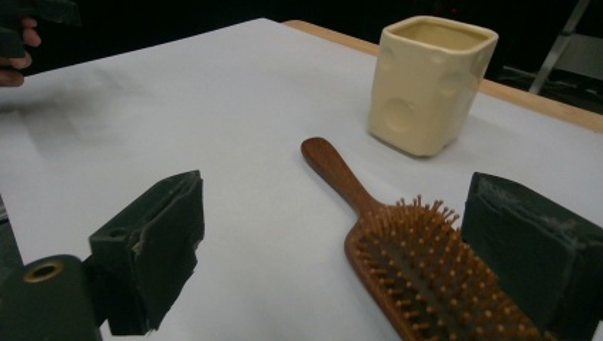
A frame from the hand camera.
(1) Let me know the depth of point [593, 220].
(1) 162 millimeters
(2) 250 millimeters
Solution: 2
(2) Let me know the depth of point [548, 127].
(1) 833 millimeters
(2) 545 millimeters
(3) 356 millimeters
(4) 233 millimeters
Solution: 3
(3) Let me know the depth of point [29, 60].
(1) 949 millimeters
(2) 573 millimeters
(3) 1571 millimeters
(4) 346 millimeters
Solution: 4
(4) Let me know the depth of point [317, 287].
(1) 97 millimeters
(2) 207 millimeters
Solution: 2
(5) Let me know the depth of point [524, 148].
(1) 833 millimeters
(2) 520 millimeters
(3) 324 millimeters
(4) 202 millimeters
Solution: 3
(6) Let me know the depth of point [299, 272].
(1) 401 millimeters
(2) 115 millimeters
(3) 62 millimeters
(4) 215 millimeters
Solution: 4
